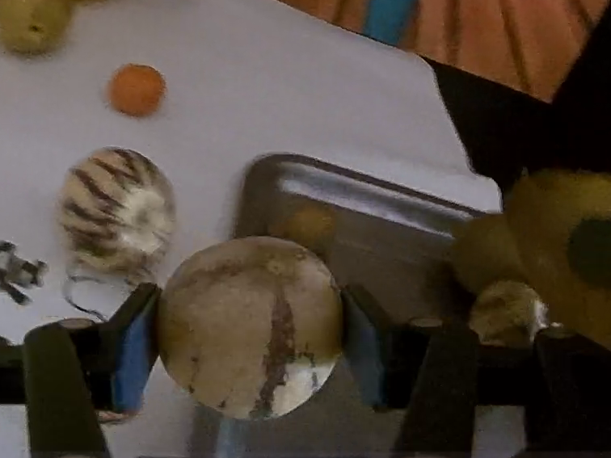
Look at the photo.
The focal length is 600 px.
The depth of the tan striped round melon at (251, 312) is 5 inches.
